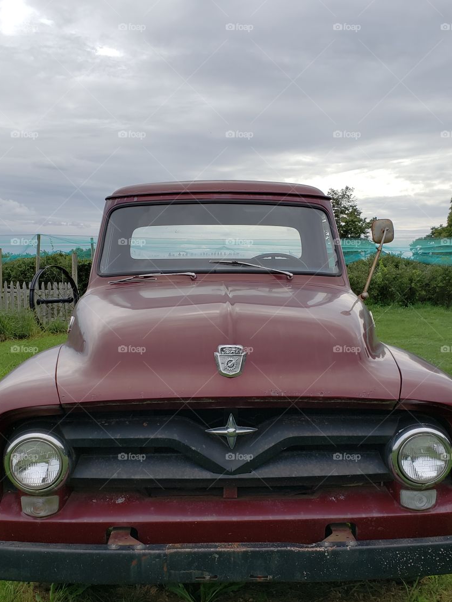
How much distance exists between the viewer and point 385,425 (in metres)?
2.07

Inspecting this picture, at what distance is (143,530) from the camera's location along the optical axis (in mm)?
1960

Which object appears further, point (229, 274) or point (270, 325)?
point (229, 274)

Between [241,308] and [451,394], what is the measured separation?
0.88 meters

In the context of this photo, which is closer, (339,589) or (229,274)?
(339,589)

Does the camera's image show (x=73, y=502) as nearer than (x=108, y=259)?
Yes

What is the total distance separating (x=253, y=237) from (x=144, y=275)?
78cm

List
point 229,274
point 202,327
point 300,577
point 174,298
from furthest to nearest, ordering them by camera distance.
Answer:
point 229,274 → point 174,298 → point 202,327 → point 300,577

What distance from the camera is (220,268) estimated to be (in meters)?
3.17

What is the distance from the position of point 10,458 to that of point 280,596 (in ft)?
4.59

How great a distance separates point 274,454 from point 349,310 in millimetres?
935

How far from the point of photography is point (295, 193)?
11.9ft

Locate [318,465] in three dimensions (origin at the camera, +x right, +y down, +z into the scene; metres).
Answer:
(0.34, 0.60, 2.04)

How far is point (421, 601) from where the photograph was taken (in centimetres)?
245

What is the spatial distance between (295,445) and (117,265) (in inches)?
68.3

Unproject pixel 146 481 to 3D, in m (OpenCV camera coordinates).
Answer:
(-0.29, 0.65, 2.02)

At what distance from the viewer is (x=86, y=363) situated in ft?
7.31

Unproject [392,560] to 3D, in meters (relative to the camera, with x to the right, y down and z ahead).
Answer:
(0.57, 0.89, 1.91)

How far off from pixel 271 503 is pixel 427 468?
58 cm

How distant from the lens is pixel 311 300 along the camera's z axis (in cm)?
274

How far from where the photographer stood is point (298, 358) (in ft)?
7.09

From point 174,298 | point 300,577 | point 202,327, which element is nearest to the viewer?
point 300,577

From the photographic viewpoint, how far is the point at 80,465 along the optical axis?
2.04m
